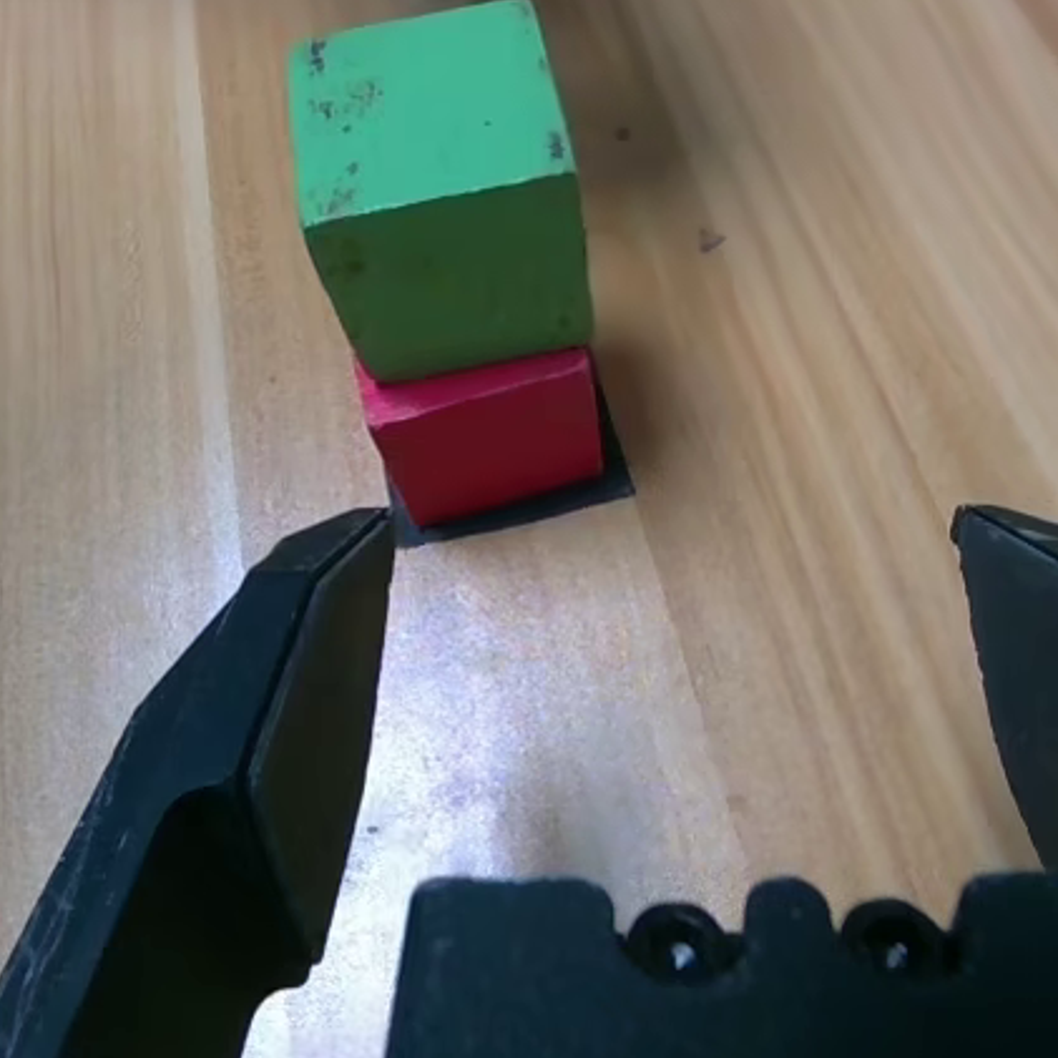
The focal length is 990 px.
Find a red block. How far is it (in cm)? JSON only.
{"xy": [476, 441], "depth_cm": 18.0}
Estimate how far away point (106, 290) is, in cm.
23.6
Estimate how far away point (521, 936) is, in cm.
6.0
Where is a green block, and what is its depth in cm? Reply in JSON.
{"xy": [438, 189], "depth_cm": 13.8}
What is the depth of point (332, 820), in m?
0.099
